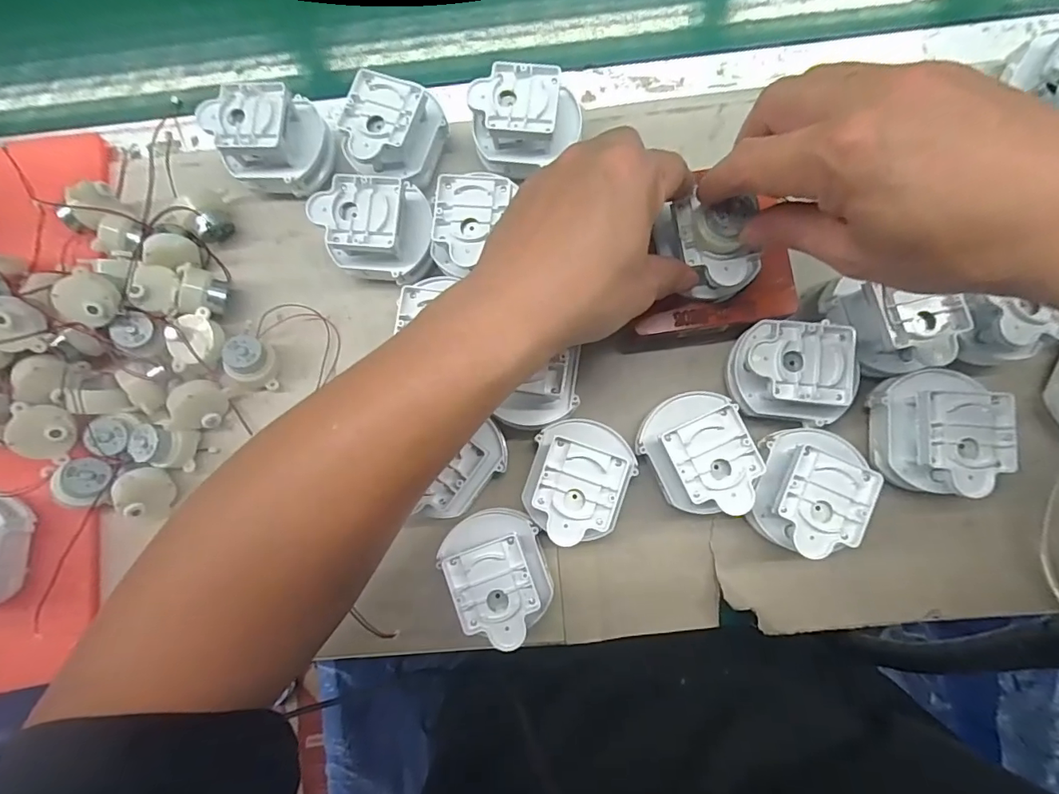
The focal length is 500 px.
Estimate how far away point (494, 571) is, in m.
0.270
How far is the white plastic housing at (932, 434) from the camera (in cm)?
29.0
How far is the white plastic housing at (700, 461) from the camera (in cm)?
29.9
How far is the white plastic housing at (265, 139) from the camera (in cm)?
33.4
